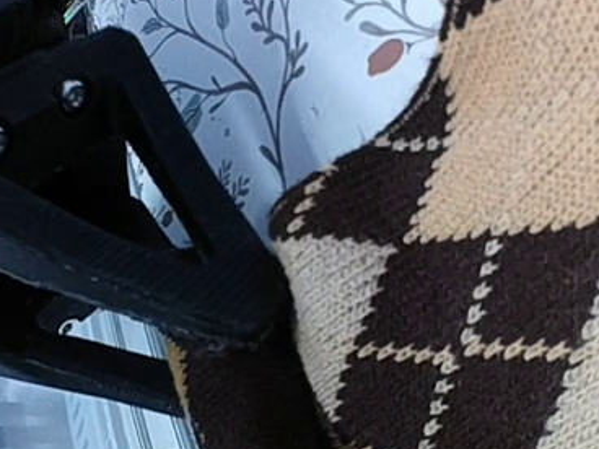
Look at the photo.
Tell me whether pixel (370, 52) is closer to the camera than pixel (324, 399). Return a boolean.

false

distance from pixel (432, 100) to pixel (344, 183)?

20 mm

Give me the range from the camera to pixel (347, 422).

86 mm

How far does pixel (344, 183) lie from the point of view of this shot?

93 mm

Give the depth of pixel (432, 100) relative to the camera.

84 mm

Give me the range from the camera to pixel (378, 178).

89 mm

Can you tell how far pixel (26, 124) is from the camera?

100 mm

